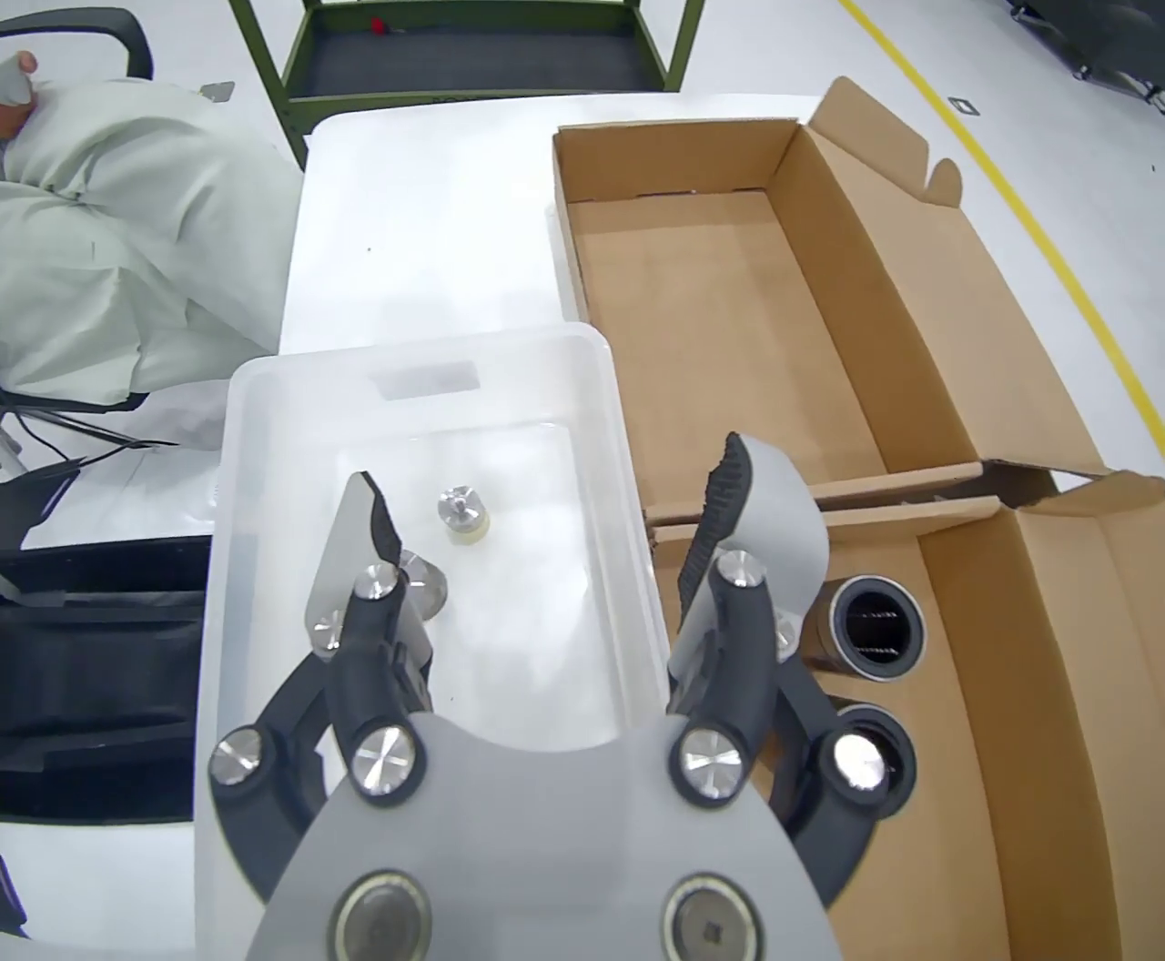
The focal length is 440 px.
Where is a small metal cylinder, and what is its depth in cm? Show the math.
Position in the image: (863, 625)
Endpoints: (856, 675), (876, 575)
Apparent span = √((876 - 856)² + (675 - 575)²) = 102 px
Actual span ≈ 5.1 cm
Depth = focal length × actual span / apparent span = 440 × 5.1 / 102 = 22.0 cm
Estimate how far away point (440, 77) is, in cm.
76.5
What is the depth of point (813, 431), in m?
0.318
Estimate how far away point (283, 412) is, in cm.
25.1
